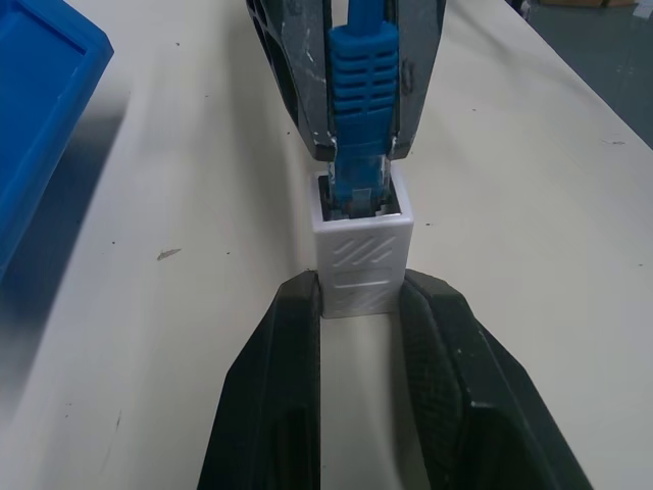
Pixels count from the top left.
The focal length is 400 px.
Input: How long would a straight line from point (132, 305) to the white coupler at pixel (362, 248) be? Use a full sentence.
Output: The vector from point (132, 305) to the white coupler at pixel (362, 248) has a length of 2.6 inches.
Input: What depth would a depth sensor at the camera report for point (198, 398)? Use a full sentence.
Output: The range from the camera to point (198, 398) is 3.6 inches.
Input: Pick the farther one: point (488, 70) or the white coupler at pixel (362, 248). Use a full sentence.
Output: Measured from the camera, the farther of point (488, 70) and the white coupler at pixel (362, 248) is point (488, 70).
Input: How far is point (132, 305) from me, looking through this camera? Use a full sentence.
Output: The image puts point (132, 305) at a depth of 4.2 inches.
Input: What is the depth value of point (366, 459)? Use a full sentence.
Output: The distance from the camera to point (366, 459) is 3.2 inches.
Input: Which is the far one, point (343, 175) or point (154, 95)? Use a full sentence.
Output: Of point (343, 175) and point (154, 95), the one sitting further away is point (154, 95).
Input: Please compute the straight-line distance between point (350, 68) and point (198, 398). Use a full sentence.
Output: The estimated distance from point (198, 398) to point (350, 68) is 3.0 inches.
